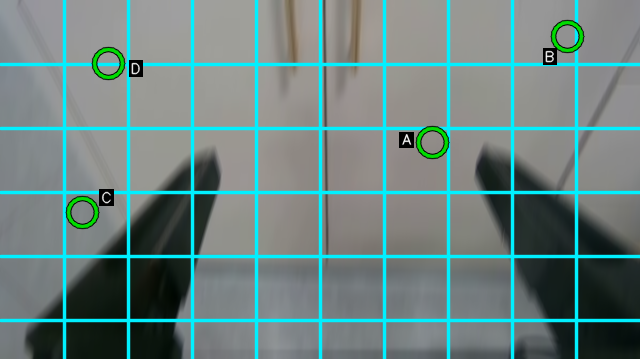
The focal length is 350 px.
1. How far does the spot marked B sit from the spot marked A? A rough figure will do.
Around 9in.
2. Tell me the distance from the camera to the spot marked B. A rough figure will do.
Around 17in.
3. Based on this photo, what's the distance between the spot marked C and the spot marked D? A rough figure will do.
Around 11in.
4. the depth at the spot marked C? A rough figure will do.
Around 24in.
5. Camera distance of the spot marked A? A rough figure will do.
Around 22in.
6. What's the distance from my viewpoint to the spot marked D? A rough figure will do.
Around 20in.
